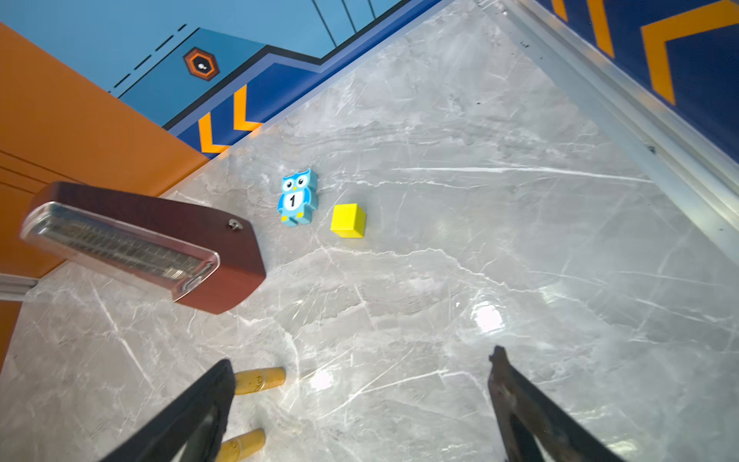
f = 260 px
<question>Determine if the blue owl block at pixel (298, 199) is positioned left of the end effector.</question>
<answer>Yep.</answer>
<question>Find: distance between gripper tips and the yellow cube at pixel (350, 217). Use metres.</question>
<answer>0.20 metres.</answer>
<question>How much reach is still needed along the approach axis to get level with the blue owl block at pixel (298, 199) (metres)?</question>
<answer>0.26 metres.</answer>
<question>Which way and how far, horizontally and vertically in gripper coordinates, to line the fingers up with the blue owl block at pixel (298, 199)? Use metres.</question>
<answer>Left: 0.09 metres, down: 0.04 metres.</answer>
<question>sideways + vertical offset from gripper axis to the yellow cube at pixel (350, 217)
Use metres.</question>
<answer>Left: 0.01 metres, down: 0.03 metres.</answer>
